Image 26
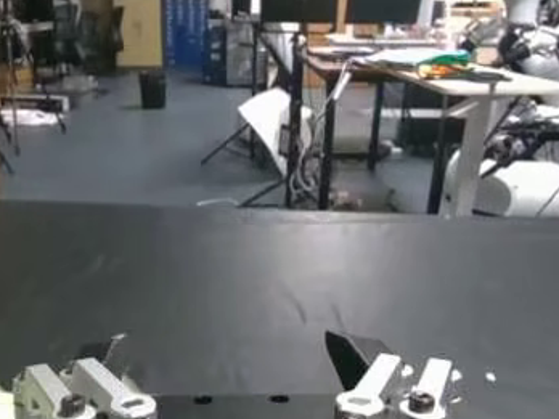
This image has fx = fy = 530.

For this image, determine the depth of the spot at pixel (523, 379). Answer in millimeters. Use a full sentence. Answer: The picture puts the spot at pixel (523, 379) at a depth of 366 mm.
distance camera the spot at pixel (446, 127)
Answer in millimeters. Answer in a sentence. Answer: The distance from the camera to the spot at pixel (446, 127) comes out to 2302 mm.
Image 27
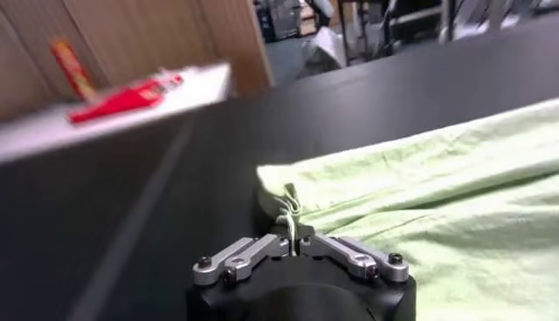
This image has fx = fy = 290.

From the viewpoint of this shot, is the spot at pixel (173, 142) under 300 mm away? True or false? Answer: false
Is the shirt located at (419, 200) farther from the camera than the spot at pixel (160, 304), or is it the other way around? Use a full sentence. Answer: Looking at the shirt located at (419, 200) and the spot at pixel (160, 304), the one further back is the shirt located at (419, 200).
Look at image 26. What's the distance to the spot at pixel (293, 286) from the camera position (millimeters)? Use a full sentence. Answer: Looking through the camera, the spot at pixel (293, 286) is about 458 mm away.
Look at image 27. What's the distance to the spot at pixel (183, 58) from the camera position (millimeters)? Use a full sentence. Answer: Relative to the camera, the spot at pixel (183, 58) sits at a depth of 1313 mm.
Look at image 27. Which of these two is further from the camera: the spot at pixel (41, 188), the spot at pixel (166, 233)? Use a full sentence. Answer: Of the spot at pixel (41, 188) and the spot at pixel (166, 233), the one sitting further away is the spot at pixel (41, 188).
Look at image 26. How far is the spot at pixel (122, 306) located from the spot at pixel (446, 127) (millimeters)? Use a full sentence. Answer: The 3D distance between the spot at pixel (122, 306) and the spot at pixel (446, 127) comes to 2091 mm.
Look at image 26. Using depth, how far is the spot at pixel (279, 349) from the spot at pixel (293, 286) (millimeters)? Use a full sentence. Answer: In the real scene, the spot at pixel (279, 349) and the spot at pixel (293, 286) are separated by 87 mm, point to point.
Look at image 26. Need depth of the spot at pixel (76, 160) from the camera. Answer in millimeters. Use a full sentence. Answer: The z-distance from the camera to the spot at pixel (76, 160) is 3501 mm.
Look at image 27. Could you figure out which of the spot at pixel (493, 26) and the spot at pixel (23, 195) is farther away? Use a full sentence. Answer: Of the spot at pixel (493, 26) and the spot at pixel (23, 195), the more remote from the camera is the spot at pixel (493, 26).
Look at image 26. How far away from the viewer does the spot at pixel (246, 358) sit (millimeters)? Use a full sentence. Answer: From where the picture was taken, the spot at pixel (246, 358) is about 364 mm away.
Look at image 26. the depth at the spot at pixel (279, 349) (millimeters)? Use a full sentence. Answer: The camera depth at the spot at pixel (279, 349) is 378 mm.
